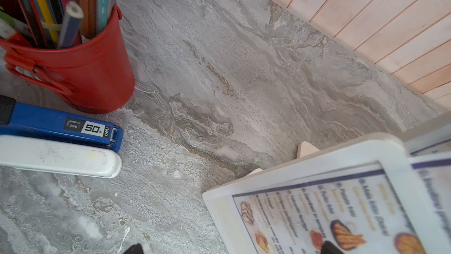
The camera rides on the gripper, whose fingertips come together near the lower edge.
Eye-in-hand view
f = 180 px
[request] Which would be closer to the fingertips, the old menu seen at (x=343, y=207) or the red pencil cup?
[reply] the old menu
